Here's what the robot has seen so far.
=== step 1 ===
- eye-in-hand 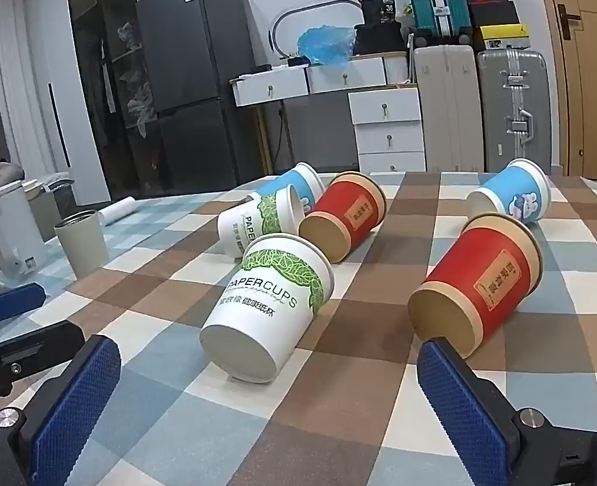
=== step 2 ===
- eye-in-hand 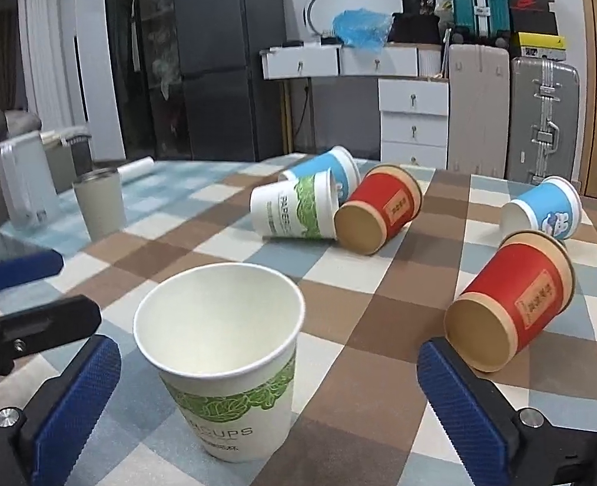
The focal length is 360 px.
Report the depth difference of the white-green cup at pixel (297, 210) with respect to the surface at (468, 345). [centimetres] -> 14.0 cm
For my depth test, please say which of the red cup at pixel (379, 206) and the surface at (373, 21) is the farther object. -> the surface at (373, 21)
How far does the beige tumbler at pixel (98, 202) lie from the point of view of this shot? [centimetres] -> 56.1 cm
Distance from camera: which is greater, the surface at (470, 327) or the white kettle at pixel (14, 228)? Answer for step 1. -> the white kettle at pixel (14, 228)
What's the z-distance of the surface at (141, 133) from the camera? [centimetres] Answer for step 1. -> 262.5 cm
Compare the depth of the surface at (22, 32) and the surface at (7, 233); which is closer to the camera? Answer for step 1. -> the surface at (7, 233)
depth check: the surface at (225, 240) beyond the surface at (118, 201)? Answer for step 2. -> nope
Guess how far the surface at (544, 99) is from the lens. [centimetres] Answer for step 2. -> 128.8 cm
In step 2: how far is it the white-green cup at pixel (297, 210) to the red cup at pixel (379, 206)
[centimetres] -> 7.9 cm
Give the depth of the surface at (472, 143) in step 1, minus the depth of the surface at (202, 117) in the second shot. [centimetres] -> -69.7 cm
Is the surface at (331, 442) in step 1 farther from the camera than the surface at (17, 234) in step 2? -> nope
